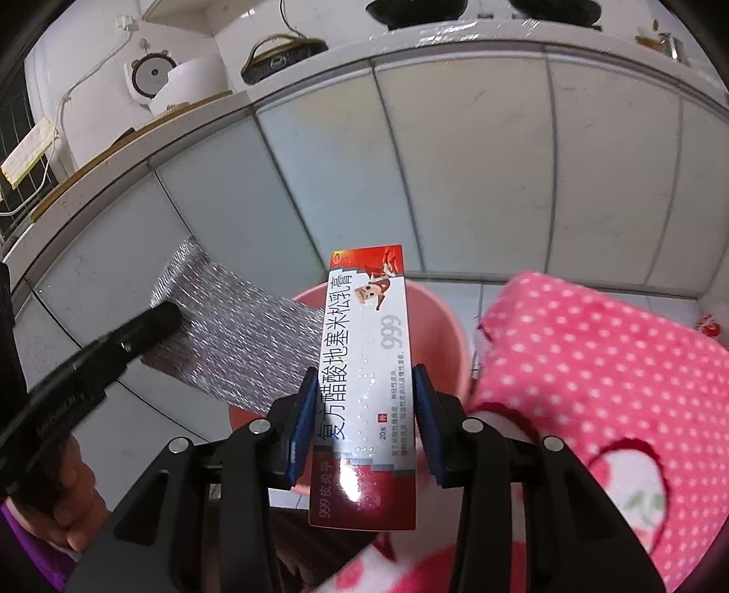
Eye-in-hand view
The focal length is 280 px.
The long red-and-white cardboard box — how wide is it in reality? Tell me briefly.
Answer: The true width of the long red-and-white cardboard box is 3.6 cm.
